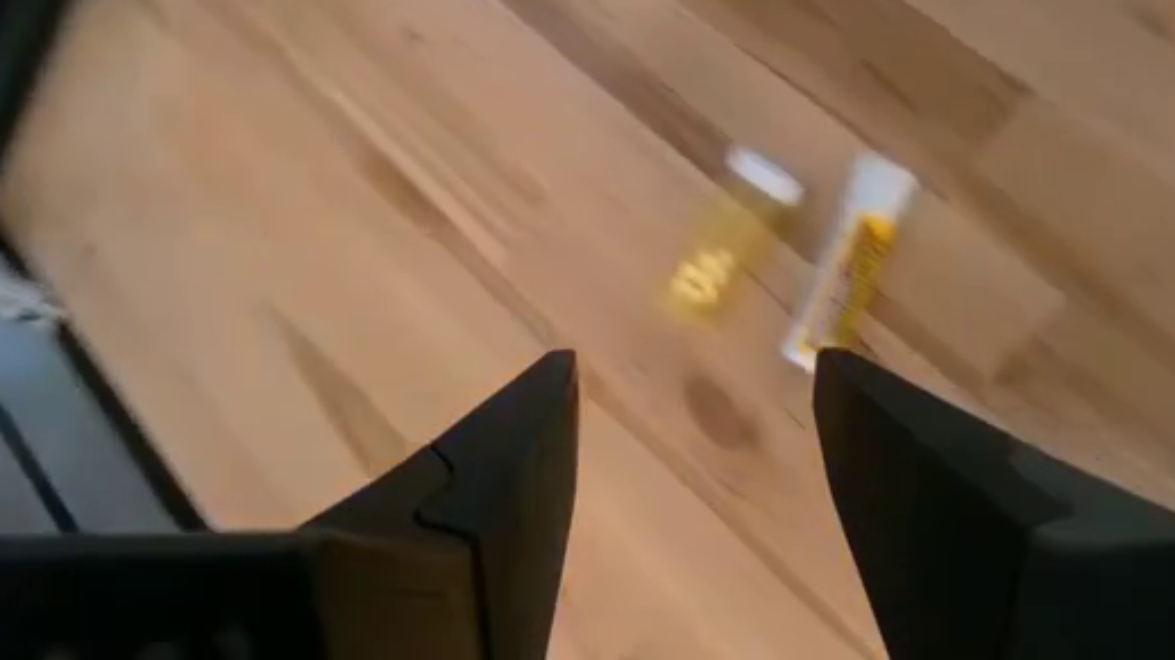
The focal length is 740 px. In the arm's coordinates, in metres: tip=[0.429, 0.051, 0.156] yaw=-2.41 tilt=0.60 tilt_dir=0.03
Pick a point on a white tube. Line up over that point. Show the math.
White tube: at (851, 261)
Where the gripper would land: (885, 311)
Gap right in the picture ≈ -0.009 m
Gap up in the picture ≈ 0.016 m
Picture right, in the arm's axes = (cos(yaw), sin(yaw)) = (cos(-2.41), sin(-2.41)) = (-0.744, -0.668)
Picture up, in the arm's axes = (-sin(yaw), cos(yaw)) = (0.668, -0.744)
Move = gap right * picture right + gap up * picture up = -0.009 * (-0.744, -0.668) + 0.016 * (0.668, -0.744) = (0.017, -0.006) m
Goal = tip + move = (0.429, 0.051) + (0.017, -0.006) = (0.446, 0.045) m
Length of the move = sqrt(0.017^2 + (-0.006)^2) = 0.018 m
Lined up before moving (within 0.02 m)? 0.018 < 0.02, so yes
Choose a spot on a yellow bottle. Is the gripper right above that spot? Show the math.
Yellow bottle: at (706, 268)
Where the gripper would land: (885, 311)
Gap right in the picture ≈ -0.062 m
Gap up in the picture ≈ 0.014 m
Picture right, in the arm's axes = (cos(yaw), sin(yaw)) = (cos(-2.41), sin(-2.41)) = (-0.744, -0.668)
Picture up, in the arm's axes = (-sin(yaw), cos(yaw)) = (0.668, -0.744)
Move = gap right * picture right + gap up * picture up = -0.062 * (-0.744, -0.668) + 0.014 * (0.668, -0.744) = (0.055, 0.031) m
Goal = tip + move = (0.429, 0.051) + (0.055, 0.031) = (0.484, 0.082) m
Length of the move = sqrt(0.055^2 + 0.031^2) = 0.063 m
Lined up (within 0.02 m)? 0.063 >= 0.02, so no
